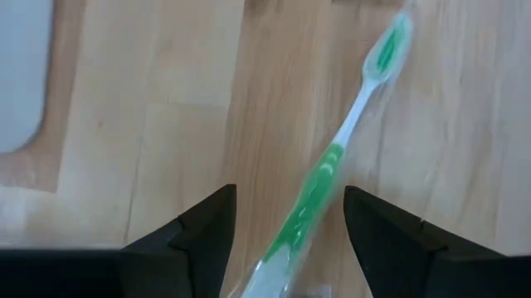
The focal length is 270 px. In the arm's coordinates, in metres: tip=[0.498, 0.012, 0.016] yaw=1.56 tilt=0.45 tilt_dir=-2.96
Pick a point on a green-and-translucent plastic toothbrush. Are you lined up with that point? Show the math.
Green-and-translucent plastic toothbrush: at (315, 187)
Where the gripper would land: (291, 191)
Gap right in the picture ≈ 0.012 m
Gap up in the picture ≈ 0.002 m
Picture right, in the arm's axes = (cos(yaw), sin(yaw)) = (cos(1.56), sin(1.56)) = (0.011, 1.000)
Picture up, in the arm's axes = (-sin(yaw), cos(yaw)) = (-1.000, 0.011)
Move = gap right × picture right + gap up × picture up = 0.012 × (0.011, 1.000) + 0.002 × (-1.000, 0.011) = (-0.002, 0.012) m
Target = tip + move = (0.498, 0.012) + (-0.002, 0.012) = (0.496, 0.024) m
Distance to move = √((-0.002)² + 0.012²) = 0.012 m
Lined up (within 0.02 m)? 0.012 < 0.02, so yes
